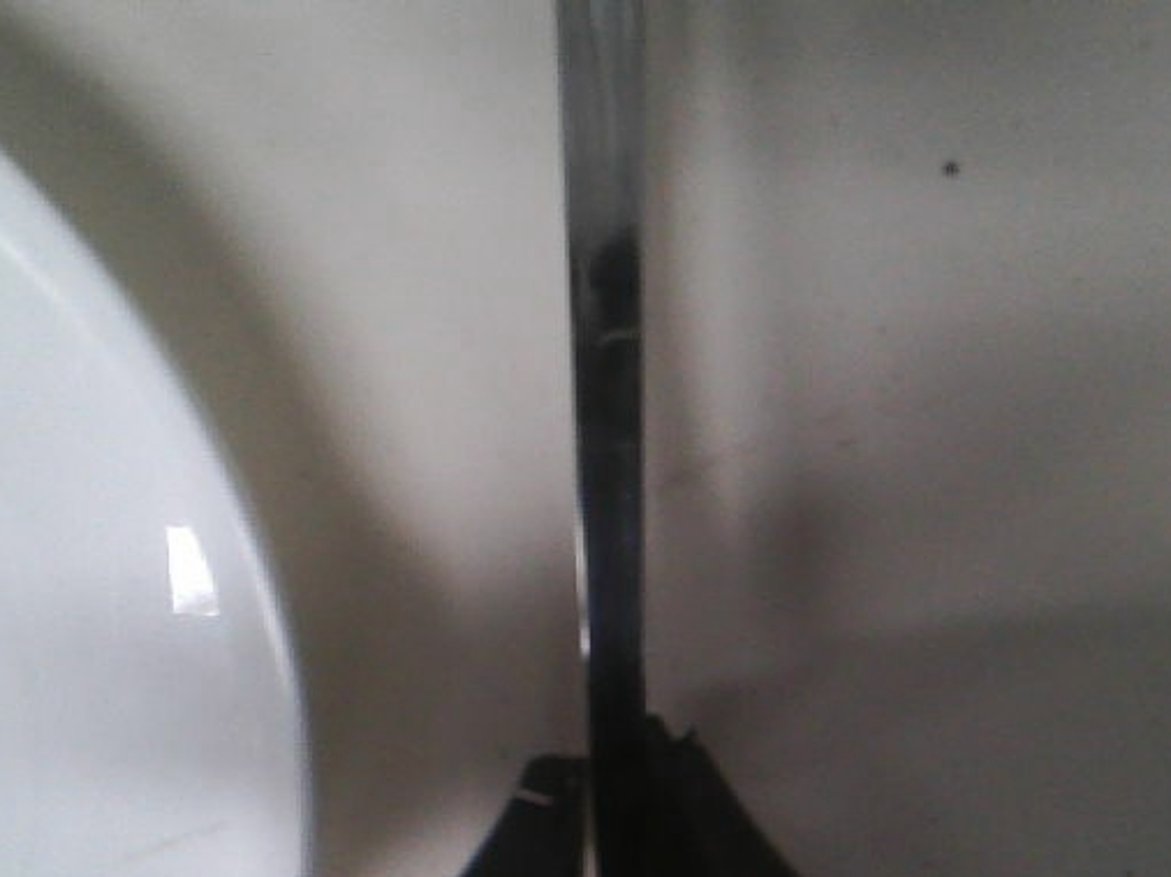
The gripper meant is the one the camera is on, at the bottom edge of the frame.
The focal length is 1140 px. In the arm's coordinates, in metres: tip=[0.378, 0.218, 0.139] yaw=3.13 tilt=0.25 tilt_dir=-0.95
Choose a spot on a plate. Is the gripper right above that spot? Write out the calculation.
Plate: pixel (31, 697)
Spot straight below the gripper: (633, 832)
Offset right in the image ≈ -0.072 m
Offset up in the image ≈ 0.011 m
Image right, in the arm's axes = (cos(yaw), sin(yaw)) = (cos(3.13), sin(3.13)) = (-1.000, 0.012)
Image up, in the arm's axes = (-sin(yaw), cos(yaw)) = (-0.012, -1.000)
Move = offset right · image right + offset up · image up = -0.072 · (-1.000, 0.012) + 0.011 · (-0.012, -1.000) = (0.072, -0.012) m
Goal = tip + move = (0.378, 0.218) + (0.072, -0.012) = (0.450, 0.206) m
Distance to move = √(0.072² + (-0.012)²) = 0.073 m
Lined up (within 0.02 m)? 0.073 ≥ 0.02, so no
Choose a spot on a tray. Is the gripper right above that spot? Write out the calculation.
Tray: pixel (54, 625)
Spot straight below the gripper: (633, 832)
Offset right in the image ≈ -0.068 m
Offset up in the image ≈ 0.020 m
Image right, in the arm's axes = (cos(yaw), sin(yaw)) = (cos(3.13), sin(3.13)) = (-1.000, 0.012)
Image up, in the arm's axes = (-sin(yaw), cos(yaw)) = (-0.012, -1.000)
Move = offset right · image right + offset up · image up = -0.068 · (-1.000, 0.012) + 0.020 · (-0.012, -1.000) = (0.068, -0.021) m
Goal = tip + move = (0.378, 0.218) + (0.068, -0.021) = (0.446, 0.197) m
Distance to move = √(0.068² + (-0.021)²) = 0.071 m
Lined up (within 0.02 m)? 0.071 ≥ 0.02, so no
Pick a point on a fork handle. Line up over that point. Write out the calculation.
Fork handle: pixel (605, 348)
Spot straight below the gripper: (633, 832)
Offset right in the image ≈ -0.004 m
Offset up in the image ≈ 0.050 m
Image right, in the arm's axes = (cos(yaw), sin(yaw)) = (cos(3.13), sin(3.13)) = (-1.000, 0.012)
Image up, in the arm's axes = (-sin(yaw), cos(yaw)) = (-0.012, -1.000)
Move = offset right · image right + offset up · image up = -0.004 · (-1.000, 0.012) + 0.050 · (-0.012, -1.000) = (0.003, -0.050) m
Goal = tip + move = (0.378, 0.218) + (0.003, -0.050) = (0.381, 0.168) m
Distance to move = √(0.003² + (-0.050)²) = 0.050 m
Lined up to begin with (within 0.02 m)? 0.050 ≥ 0.02, so no
